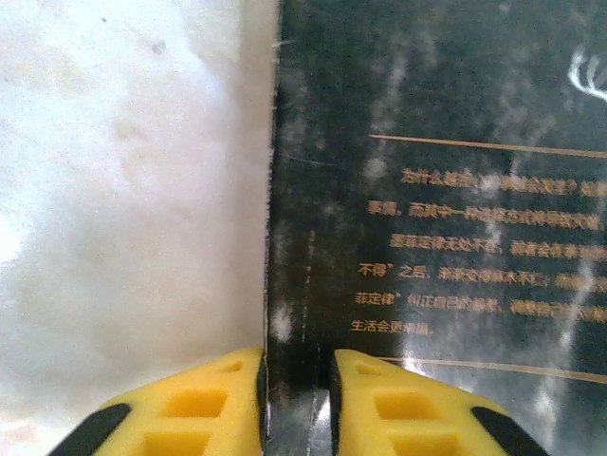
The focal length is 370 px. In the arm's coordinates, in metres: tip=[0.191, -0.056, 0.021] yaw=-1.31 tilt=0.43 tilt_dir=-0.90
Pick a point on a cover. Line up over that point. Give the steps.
Cover: pixel (439, 247)
Where the gripper would land: (293, 357)
Offset right in the picture: about 0.038 m
Offset up in the picture: about 0.028 m
Picture right, in the arm's axes = (cos(yaw), sin(yaw)) = (cos(-1.31), sin(-1.31)) = (0.258, -0.966)
Picture up, in the arm's axes = (-sin(yaw), cos(yaw)) = (0.966, 0.258)
Move = offset right * picture right + offset up * picture up = 0.038 * (0.258, -0.966) + 0.028 * (0.966, 0.258) = (0.037, -0.029) m
Goal = tip + move = (0.191, -0.056) + (0.037, -0.029) = (0.228, -0.085) m
Distance to move = sqrt(0.037^2 + (-0.029)^2) = 0.047 m
Lined up before moving (within 0.02 m)? 0.047 >= 0.02, so no
